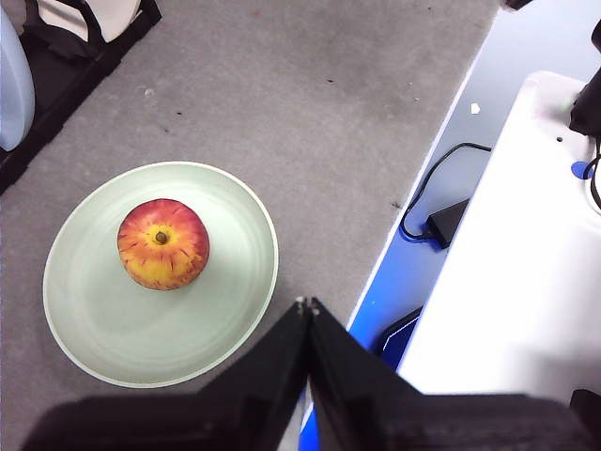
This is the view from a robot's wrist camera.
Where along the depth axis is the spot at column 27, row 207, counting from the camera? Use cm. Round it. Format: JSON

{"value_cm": 42}

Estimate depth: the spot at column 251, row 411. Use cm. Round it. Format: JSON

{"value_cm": 6}

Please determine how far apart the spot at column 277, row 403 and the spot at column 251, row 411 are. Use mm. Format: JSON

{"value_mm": 21}

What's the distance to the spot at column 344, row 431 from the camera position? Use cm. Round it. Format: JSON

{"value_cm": 8}

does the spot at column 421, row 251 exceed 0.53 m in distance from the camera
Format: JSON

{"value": true}

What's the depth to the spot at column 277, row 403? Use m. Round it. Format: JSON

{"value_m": 0.08}

